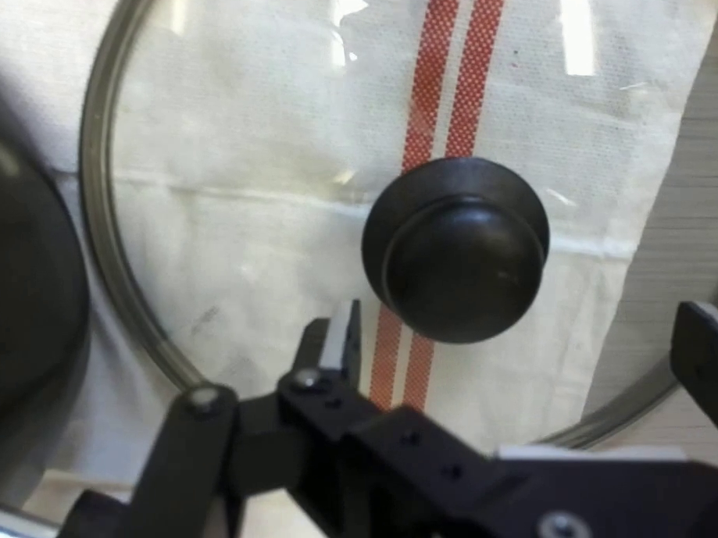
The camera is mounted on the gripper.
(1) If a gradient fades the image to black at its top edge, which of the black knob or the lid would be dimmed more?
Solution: The lid
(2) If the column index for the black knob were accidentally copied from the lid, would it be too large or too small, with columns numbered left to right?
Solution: Too small
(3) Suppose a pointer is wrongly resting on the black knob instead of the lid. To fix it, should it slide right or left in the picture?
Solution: Left
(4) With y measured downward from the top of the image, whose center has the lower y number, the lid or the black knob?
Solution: The lid
